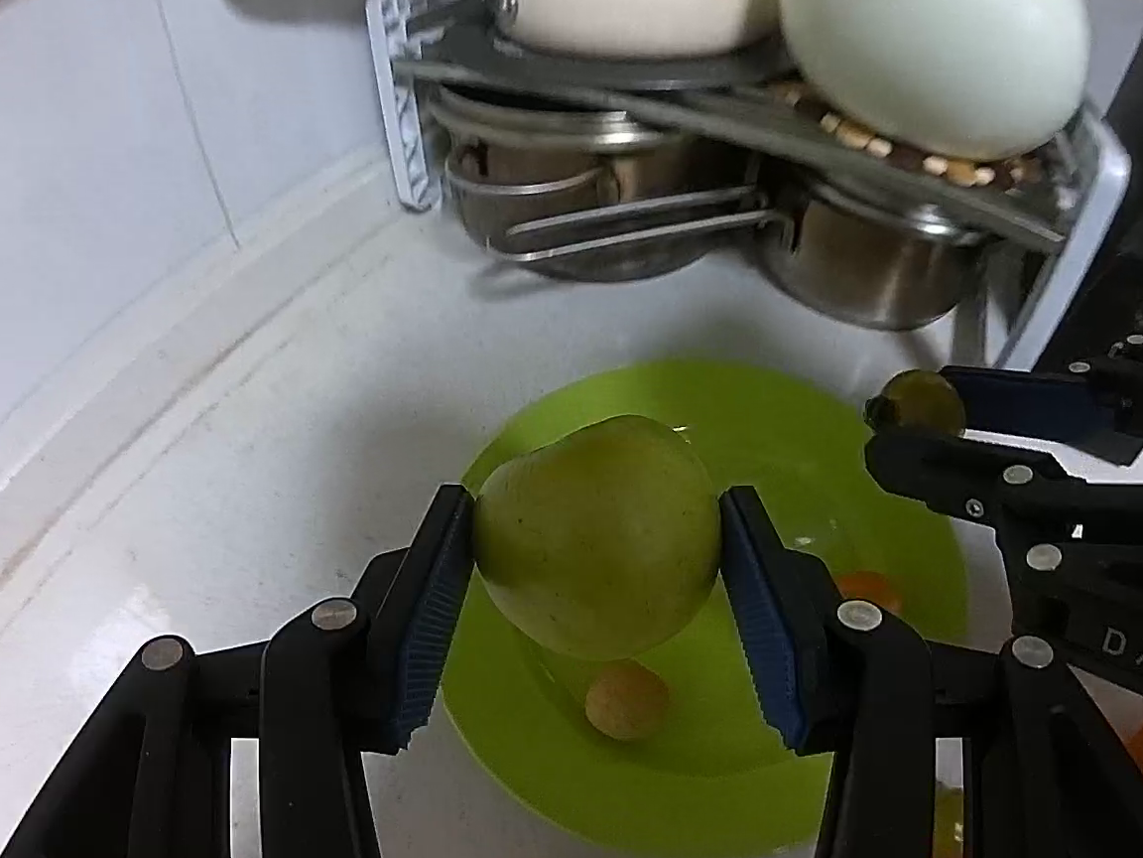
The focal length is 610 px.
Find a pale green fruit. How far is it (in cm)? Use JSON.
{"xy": [599, 527], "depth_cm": 9.6}
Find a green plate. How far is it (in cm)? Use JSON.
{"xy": [714, 787], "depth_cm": 16.8}
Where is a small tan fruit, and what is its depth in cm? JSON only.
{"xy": [627, 697], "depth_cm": 18.2}
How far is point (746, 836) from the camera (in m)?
0.150
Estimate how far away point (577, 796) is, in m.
0.163
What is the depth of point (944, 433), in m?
0.131
